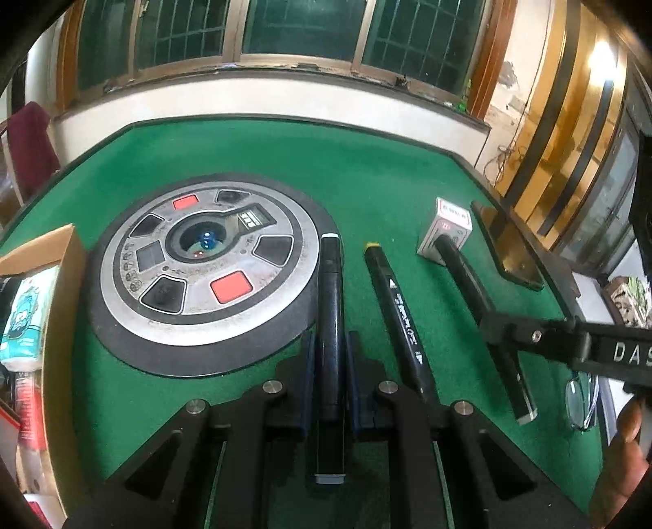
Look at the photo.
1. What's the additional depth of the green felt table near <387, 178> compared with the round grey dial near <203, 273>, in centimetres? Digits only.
15.3
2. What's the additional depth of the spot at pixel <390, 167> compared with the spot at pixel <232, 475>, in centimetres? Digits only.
30.1
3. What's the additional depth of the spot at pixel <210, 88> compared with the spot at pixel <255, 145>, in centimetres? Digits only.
47.6
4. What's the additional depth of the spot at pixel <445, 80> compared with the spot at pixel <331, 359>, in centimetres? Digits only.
76.1
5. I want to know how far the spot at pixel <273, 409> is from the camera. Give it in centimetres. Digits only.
7.0
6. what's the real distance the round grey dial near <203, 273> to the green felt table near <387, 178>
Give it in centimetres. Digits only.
26.0
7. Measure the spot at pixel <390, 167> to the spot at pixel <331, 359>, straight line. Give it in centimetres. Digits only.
32.3
